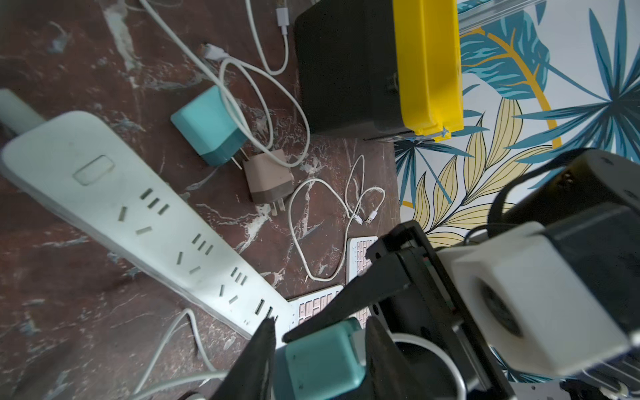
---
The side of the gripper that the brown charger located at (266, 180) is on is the left.
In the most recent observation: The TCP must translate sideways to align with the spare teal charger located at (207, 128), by 82 mm to the left.
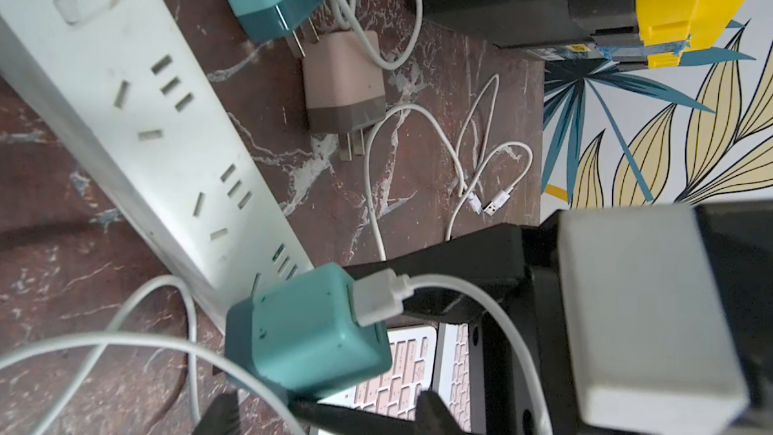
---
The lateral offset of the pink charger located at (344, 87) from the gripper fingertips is 9 mm to the right.
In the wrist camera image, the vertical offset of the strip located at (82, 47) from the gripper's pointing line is 62 mm up.
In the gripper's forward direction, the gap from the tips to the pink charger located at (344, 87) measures 137 mm.
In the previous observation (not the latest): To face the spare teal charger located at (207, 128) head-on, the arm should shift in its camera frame up.
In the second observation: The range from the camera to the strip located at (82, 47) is 113 mm.
